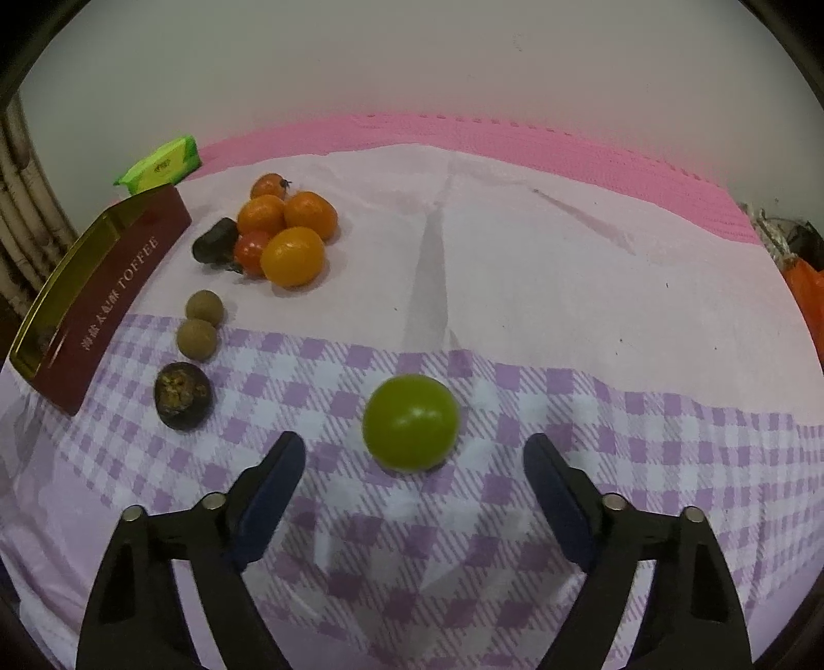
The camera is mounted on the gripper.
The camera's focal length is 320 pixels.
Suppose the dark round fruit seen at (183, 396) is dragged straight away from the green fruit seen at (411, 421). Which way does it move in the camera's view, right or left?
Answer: Left.
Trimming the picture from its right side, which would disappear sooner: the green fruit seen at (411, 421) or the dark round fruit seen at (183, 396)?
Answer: The green fruit.
